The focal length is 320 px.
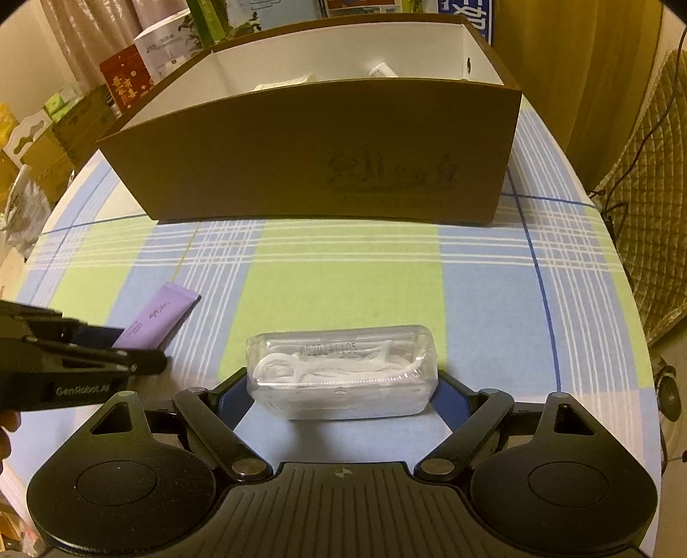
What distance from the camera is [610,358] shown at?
0.529 feet

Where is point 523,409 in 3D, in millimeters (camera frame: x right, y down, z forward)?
(53, 33, 79)

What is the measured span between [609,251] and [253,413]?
30.7cm

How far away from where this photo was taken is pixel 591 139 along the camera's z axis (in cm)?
55.9

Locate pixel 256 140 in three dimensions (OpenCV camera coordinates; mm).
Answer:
(-59, -109, 198)

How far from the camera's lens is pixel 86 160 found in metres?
0.882

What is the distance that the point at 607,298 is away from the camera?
0.183 m

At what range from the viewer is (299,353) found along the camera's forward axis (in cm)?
12.9

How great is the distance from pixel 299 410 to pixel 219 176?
0.196 meters

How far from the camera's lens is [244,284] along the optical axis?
0.242 metres

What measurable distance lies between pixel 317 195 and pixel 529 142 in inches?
9.81

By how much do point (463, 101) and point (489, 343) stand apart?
147 millimetres

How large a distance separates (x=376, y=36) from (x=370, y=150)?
0.802 feet

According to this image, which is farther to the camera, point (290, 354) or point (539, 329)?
point (539, 329)

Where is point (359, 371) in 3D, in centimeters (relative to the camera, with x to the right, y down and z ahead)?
(0.7, 2.9, 12.4)

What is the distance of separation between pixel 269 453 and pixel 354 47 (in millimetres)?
432

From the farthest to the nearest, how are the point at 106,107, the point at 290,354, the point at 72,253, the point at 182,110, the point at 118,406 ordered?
the point at 106,107 > the point at 72,253 > the point at 182,110 > the point at 290,354 > the point at 118,406

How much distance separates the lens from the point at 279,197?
0.812 feet

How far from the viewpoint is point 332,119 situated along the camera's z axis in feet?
0.578

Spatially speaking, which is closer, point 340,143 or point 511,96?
point 511,96

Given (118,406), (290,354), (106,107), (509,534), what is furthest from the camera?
(106,107)

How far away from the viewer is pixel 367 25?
11.14 inches

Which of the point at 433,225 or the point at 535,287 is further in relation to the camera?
the point at 433,225
